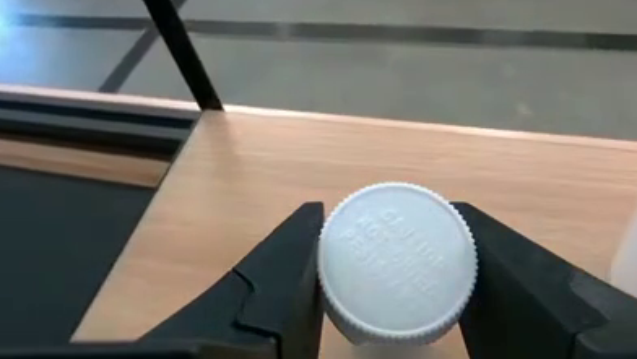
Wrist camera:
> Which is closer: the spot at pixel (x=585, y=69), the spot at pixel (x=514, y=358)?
The spot at pixel (x=514, y=358)
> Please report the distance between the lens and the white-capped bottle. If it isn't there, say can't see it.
Approximately 8.6cm
